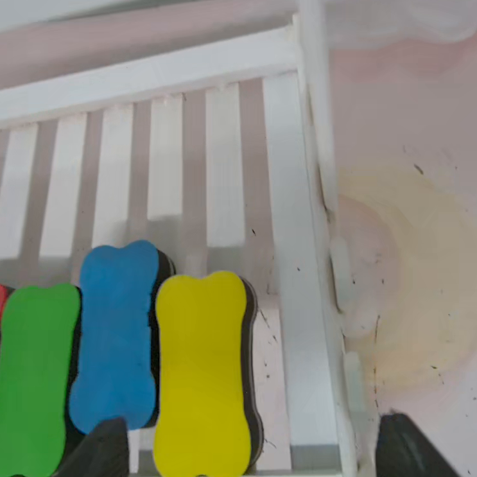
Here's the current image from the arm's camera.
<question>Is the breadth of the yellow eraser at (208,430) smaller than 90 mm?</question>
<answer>yes</answer>
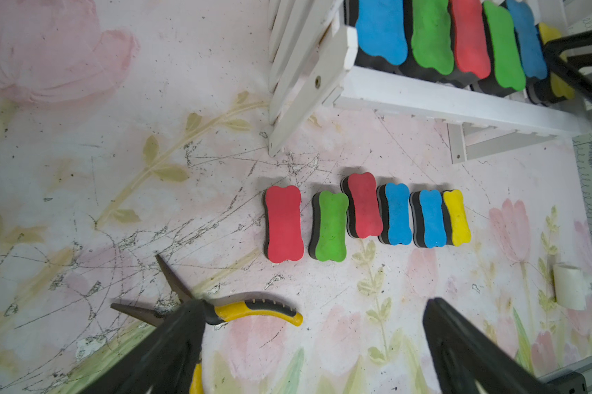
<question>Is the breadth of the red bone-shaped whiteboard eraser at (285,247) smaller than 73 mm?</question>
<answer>yes</answer>
